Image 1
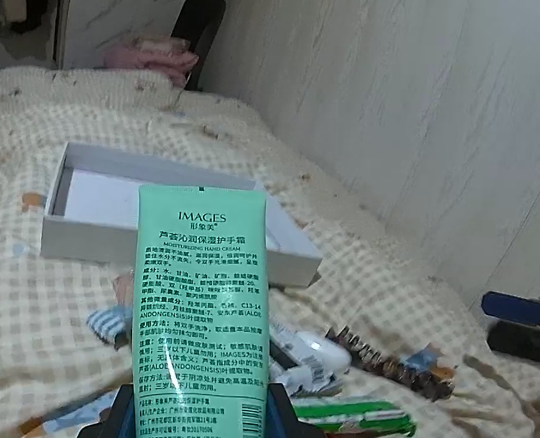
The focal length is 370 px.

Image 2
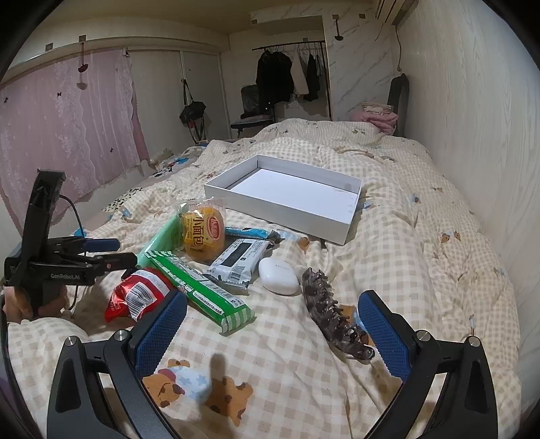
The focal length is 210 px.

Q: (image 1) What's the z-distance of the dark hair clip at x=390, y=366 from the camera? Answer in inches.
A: 11.0
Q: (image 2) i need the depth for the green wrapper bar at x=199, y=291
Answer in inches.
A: 6.4
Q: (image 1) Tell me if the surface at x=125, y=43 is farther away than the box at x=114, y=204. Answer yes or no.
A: yes
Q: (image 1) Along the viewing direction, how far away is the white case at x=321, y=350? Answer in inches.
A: 9.6
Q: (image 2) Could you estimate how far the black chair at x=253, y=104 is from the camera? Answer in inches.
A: 94.1
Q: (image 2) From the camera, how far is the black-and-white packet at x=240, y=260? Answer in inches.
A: 9.0
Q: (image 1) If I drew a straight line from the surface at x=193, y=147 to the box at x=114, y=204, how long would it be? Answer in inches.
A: 7.7
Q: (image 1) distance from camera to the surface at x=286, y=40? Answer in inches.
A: 47.0
